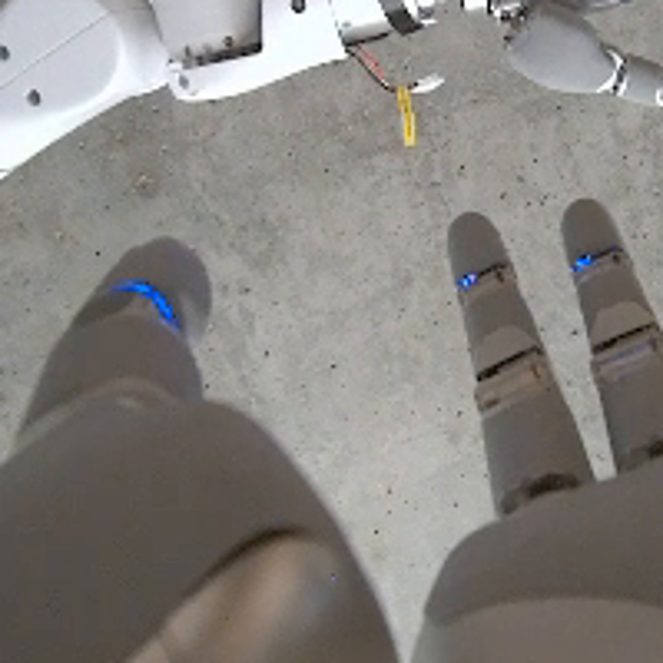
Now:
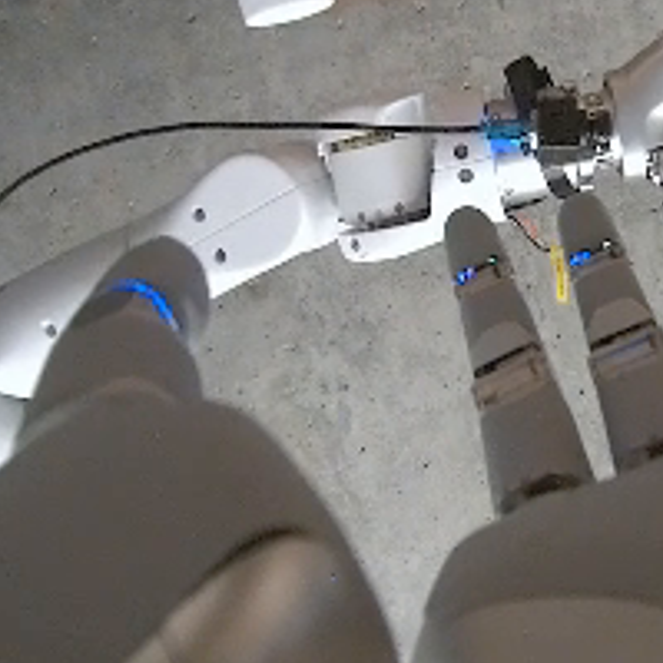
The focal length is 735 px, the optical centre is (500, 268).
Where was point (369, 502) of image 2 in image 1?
[276, 404]
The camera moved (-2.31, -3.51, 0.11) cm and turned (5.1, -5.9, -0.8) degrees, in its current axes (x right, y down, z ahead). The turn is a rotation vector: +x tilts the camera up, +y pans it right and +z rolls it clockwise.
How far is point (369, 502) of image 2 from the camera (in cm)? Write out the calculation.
In image 1: (276, 404)
Lens distortion: small, but non-square pixels can throw off triangulation
Estimated depth ~ 93.3 cm
